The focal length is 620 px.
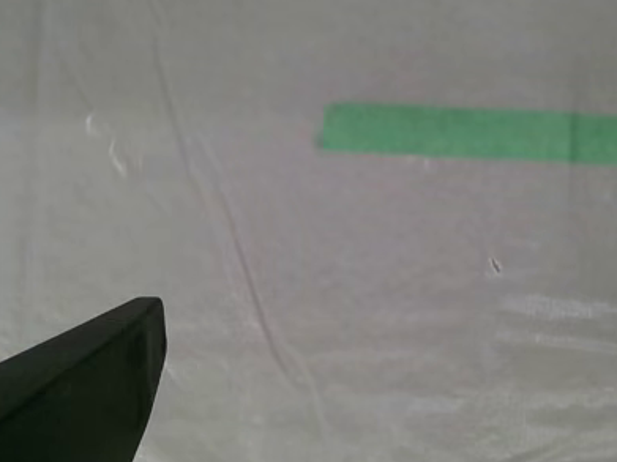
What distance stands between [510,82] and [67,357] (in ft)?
0.65

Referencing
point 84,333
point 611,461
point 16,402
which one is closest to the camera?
point 16,402

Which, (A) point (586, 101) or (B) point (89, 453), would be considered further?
(A) point (586, 101)

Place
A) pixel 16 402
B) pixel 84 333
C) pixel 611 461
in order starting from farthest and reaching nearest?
pixel 611 461, pixel 84 333, pixel 16 402

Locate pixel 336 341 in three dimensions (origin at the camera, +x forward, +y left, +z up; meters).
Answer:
(0.233, -0.011, -0.041)

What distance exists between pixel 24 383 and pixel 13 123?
0.20 metres

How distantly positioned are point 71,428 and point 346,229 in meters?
0.16

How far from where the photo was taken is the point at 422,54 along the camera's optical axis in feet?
0.76

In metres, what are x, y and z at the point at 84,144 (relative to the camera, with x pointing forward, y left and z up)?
(0.242, 0.087, 0.034)

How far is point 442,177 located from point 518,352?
7.1 centimetres

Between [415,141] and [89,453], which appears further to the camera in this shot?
[415,141]

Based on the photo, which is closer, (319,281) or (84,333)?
(84,333)

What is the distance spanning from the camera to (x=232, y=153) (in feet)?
0.78

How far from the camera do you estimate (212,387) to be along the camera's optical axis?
23.7 cm

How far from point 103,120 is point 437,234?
135 millimetres

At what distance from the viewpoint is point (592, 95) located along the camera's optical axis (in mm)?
228

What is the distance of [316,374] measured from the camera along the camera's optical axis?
234 mm

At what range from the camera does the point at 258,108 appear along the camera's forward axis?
0.776 ft

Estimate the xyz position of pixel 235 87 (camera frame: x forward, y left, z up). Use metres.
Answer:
(0.237, 0.028, 0.055)

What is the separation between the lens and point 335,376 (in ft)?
0.77

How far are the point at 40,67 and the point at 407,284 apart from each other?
0.17 meters

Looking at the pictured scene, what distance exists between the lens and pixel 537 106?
0.751ft

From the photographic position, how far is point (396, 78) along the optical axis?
23.3 centimetres
